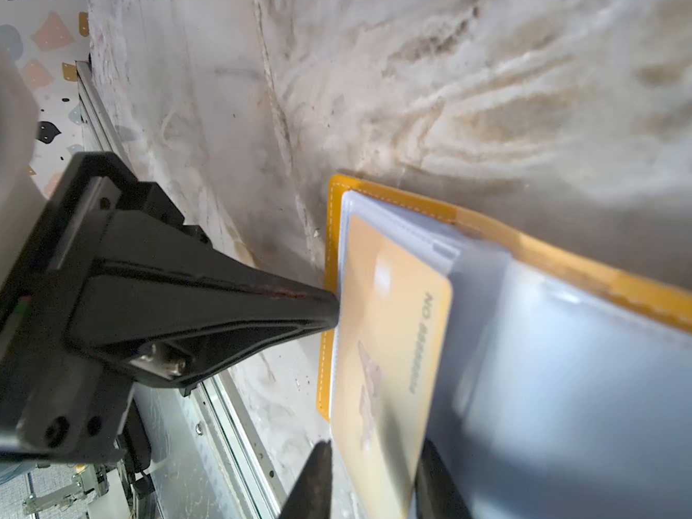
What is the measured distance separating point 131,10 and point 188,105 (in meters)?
0.12

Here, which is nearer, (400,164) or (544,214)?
(544,214)

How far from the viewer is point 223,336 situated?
149mm

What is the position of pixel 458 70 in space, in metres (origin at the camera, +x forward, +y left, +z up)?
(0.090, -0.030, 0.047)

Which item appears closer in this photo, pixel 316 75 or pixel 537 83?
pixel 537 83

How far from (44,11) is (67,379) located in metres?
0.50

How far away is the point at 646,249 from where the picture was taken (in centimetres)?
6.6

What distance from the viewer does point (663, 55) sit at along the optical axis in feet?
0.20

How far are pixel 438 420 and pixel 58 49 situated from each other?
1.916 ft

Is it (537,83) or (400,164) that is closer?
(537,83)

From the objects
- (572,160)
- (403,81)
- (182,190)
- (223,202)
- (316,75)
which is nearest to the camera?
(572,160)

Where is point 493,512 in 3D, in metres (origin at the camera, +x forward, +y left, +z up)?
(0.092, -0.040, -0.064)

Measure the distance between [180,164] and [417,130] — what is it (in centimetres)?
21.0

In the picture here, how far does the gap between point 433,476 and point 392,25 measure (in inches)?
4.45

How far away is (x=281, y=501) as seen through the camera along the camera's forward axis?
0.23 meters

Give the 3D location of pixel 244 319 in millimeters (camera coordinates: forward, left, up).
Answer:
(123, 34, -19)

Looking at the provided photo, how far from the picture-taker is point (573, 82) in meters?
0.07

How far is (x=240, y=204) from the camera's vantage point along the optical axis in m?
0.20

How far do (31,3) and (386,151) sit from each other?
1.702ft

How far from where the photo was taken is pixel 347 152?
12.6cm

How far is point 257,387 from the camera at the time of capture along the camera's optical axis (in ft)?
0.74

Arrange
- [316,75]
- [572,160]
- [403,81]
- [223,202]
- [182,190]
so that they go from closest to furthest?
[572,160]
[403,81]
[316,75]
[223,202]
[182,190]

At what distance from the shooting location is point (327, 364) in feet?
0.51
